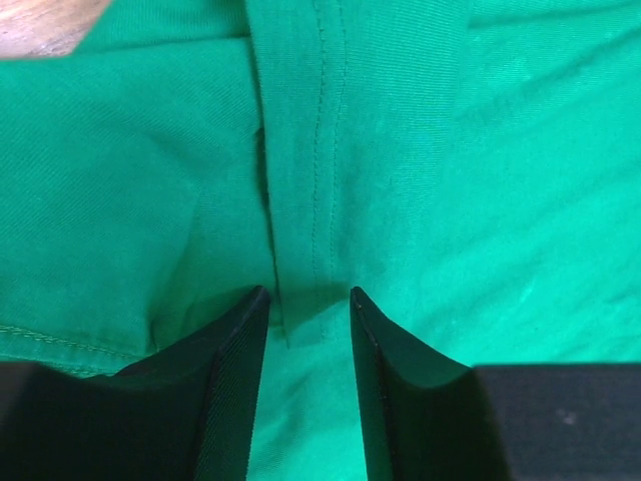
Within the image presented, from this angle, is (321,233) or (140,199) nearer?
(140,199)

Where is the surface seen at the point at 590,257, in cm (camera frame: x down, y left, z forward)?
(0.6, -15.6, 22.7)

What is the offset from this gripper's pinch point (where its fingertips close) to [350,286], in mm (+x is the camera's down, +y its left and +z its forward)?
(0, -16, 7)

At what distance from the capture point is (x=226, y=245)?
132mm

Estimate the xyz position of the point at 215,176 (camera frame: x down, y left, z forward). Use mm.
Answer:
(-21, 33, 119)

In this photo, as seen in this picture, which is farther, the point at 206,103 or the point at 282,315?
the point at 282,315

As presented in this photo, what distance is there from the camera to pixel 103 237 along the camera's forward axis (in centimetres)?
10.5

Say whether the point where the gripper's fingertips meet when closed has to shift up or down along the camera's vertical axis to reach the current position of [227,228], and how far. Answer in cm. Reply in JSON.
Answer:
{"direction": "up", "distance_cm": 2.2}

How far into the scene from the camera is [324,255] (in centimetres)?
14.4

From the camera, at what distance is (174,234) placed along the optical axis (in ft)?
0.387

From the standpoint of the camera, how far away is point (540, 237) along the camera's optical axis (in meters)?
0.203

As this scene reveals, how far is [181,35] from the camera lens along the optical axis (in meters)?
0.098

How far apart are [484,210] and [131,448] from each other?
0.554 feet

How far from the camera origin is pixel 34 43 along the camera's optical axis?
0.098 meters

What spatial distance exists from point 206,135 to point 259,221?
3.7 cm

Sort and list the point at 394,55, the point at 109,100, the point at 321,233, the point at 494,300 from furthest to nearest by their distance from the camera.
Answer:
1. the point at 494,300
2. the point at 321,233
3. the point at 394,55
4. the point at 109,100

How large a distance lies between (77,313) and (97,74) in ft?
0.205

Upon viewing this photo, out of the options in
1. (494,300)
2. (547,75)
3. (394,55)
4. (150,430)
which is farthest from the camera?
(494,300)

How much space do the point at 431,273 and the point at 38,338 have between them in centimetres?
14.8

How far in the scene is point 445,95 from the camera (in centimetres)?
13.8

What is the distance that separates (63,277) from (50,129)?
0.038m

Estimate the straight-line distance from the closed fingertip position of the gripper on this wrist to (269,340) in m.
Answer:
0.030

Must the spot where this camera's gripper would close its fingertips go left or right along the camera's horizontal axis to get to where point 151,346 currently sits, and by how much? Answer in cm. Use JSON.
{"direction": "left", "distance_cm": 4.8}

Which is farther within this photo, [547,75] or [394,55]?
[547,75]

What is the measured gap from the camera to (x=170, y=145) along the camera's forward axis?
0.335ft

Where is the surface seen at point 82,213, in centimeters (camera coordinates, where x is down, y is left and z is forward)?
(-0.8, 6.1, 9.9)

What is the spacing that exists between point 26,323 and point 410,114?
0.420 ft
